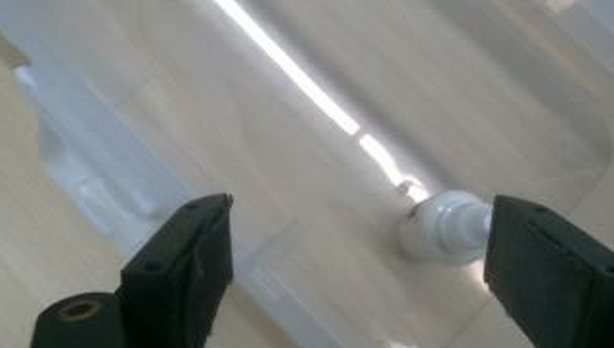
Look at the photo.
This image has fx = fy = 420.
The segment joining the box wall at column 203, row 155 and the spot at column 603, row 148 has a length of 21.8 centimetres.
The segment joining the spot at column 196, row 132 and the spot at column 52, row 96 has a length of 10.0 centimetres.
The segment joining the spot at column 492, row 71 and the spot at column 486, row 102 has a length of 1.8 centimetres.
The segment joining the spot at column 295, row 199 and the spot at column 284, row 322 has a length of 6.4 centimetres.
